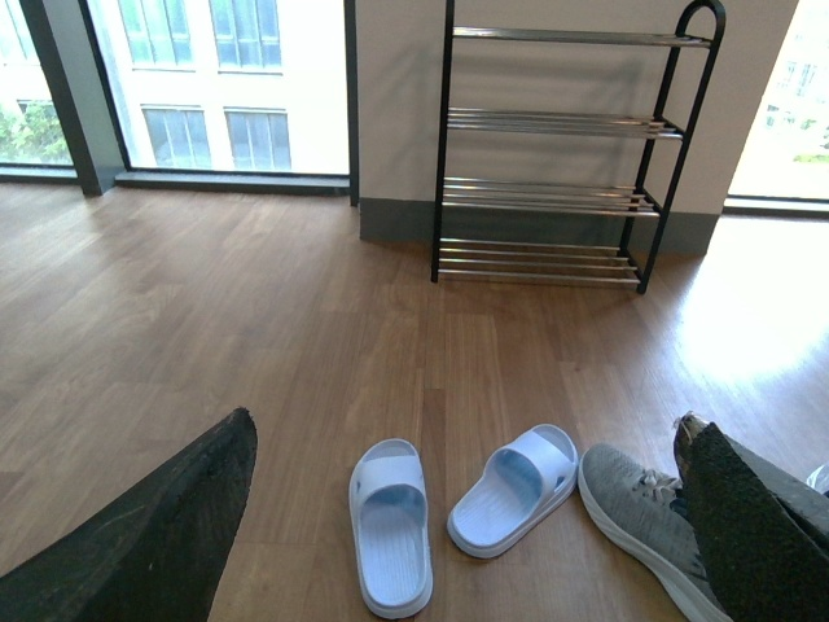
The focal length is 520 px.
[request] If this image were displayed normally, would the white textured shoe sole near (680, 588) show up on the left or right half?
[1] left
[2] right
[reply] 2
[request] Which of the white textured shoe sole or the white slipper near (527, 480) would come nearer the other if slid leftward in the camera's view?
[1] the white slipper
[2] the white textured shoe sole
[reply] 2
[request] If you swept your gaze across the photo from one side edge to the other, which edge, right or left, should you start from to reach the grey sneaker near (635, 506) as early as possible?
[1] right
[2] left
[reply] 1
